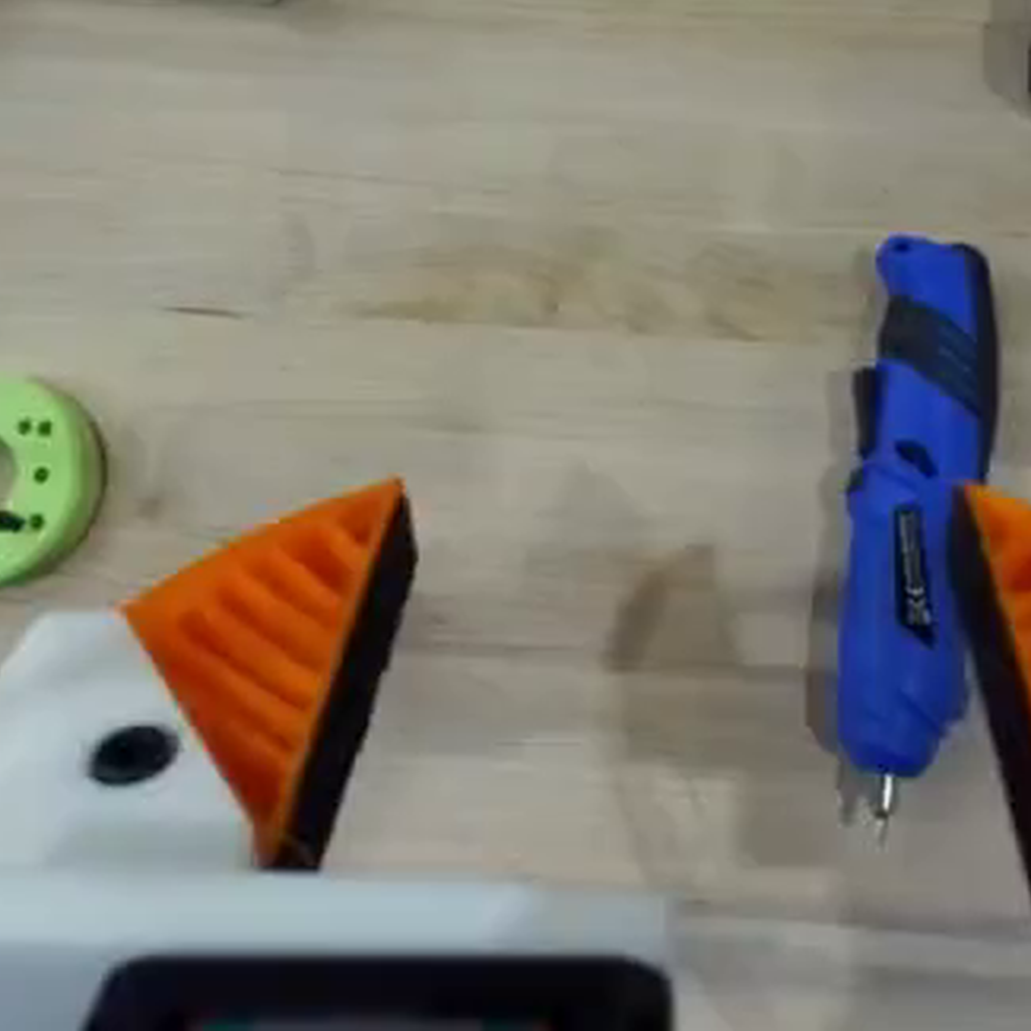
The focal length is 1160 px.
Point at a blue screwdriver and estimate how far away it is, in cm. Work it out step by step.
Pixel: (927, 391)
Edges: (903, 780), (935, 241)
Size in the image = sqrt((935 - 903)^2 + (780 - 241)^2) = 540 px
Physical size: about 20.1 cm
Distance from the camera = focal length * physical size / size in the image = 1160 * 20.1 / 540 = 43.2 cm
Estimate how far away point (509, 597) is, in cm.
46.7
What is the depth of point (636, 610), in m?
0.46
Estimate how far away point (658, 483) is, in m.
0.47
